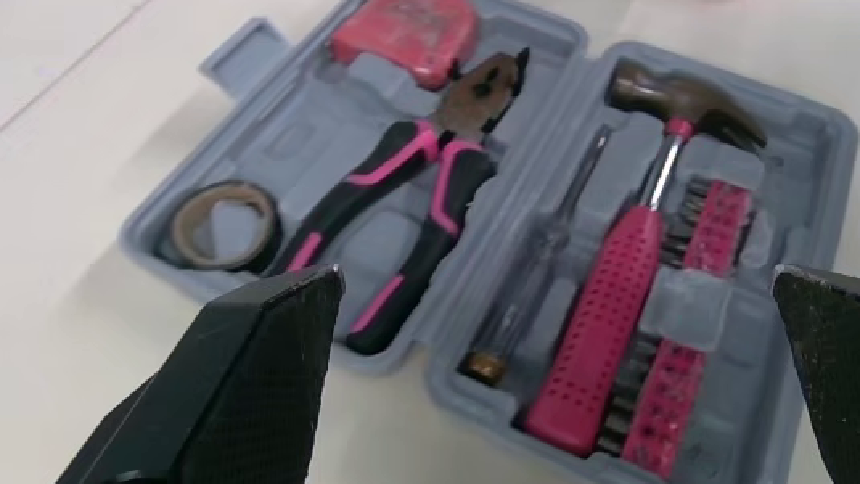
Is the tape roll at <192, 213> too wide to fit between the fingers when they open to 19 mm?
=> Yes
Vertically in the image, from the pliers at <475, 102> to the tape roll at <192, 213>: up or down?
=> Down
For moving the tape roll at <192, 213> to the hammer at <563, 418>, state the direction in the image: up or down.
=> Down
Horizontal direction for moving the tape roll at <192, 213> to the hammer at <563, 418>? (left/right)
=> Right
Going by the photo, to move the pliers at <475, 102> to where the tape roll at <192, 213> is, would you go right or left?
=> Left
